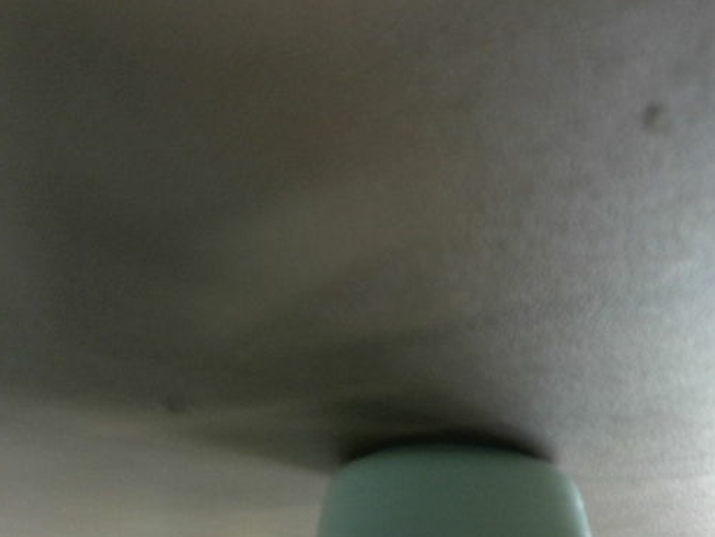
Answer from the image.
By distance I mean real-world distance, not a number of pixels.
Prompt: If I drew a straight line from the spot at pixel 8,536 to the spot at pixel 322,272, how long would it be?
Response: 26.0 cm.

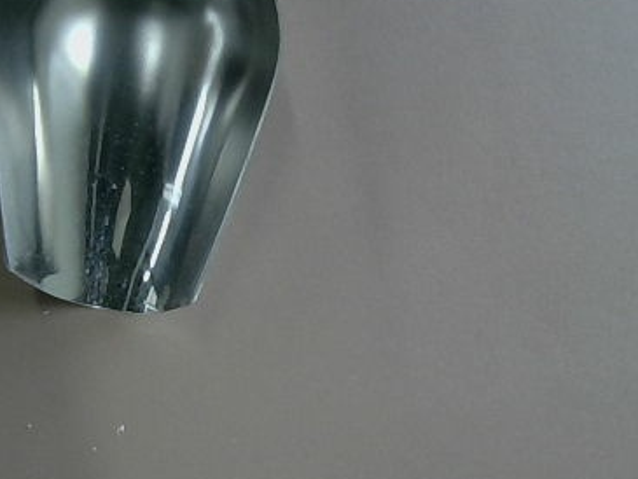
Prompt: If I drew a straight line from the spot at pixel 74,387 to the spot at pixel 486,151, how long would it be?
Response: 18.3 cm.

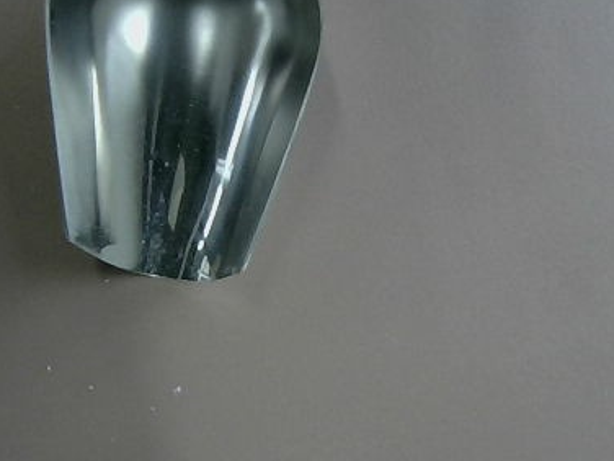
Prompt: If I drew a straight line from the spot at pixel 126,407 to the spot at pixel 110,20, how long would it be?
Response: 15.5 cm.

